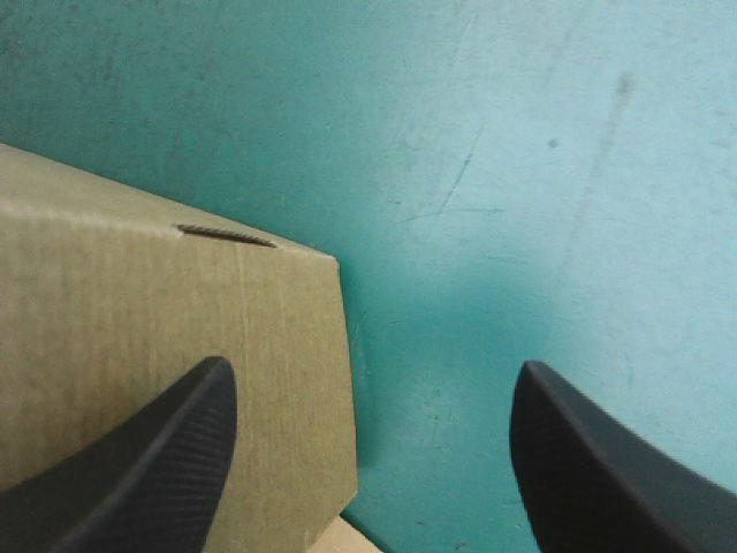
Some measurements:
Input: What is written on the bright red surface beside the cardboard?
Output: The surface beside the cardboard is teal rather than red, and I see no writing on it.
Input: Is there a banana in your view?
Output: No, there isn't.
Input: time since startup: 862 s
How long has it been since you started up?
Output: It has been 862 seconds since I started up.
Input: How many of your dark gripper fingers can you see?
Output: I can see two dark gripper fingers.
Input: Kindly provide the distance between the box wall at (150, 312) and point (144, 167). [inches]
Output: 7.1
